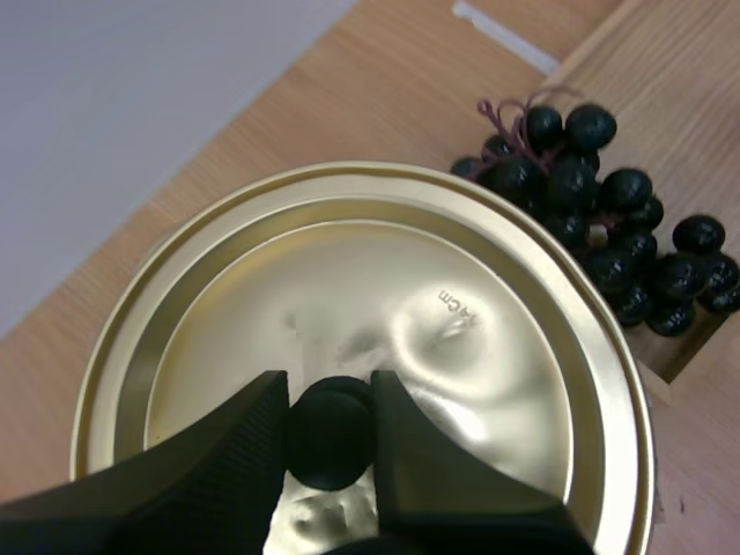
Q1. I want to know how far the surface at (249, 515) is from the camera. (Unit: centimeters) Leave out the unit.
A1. 9.1

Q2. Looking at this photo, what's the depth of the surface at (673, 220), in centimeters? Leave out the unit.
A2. 24.8

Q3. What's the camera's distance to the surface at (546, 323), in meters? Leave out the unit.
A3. 0.131

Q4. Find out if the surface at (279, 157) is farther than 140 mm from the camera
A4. yes

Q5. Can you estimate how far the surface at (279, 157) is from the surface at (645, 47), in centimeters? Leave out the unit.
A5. 24.0

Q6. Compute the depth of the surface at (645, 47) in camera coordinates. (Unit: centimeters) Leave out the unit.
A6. 27.5

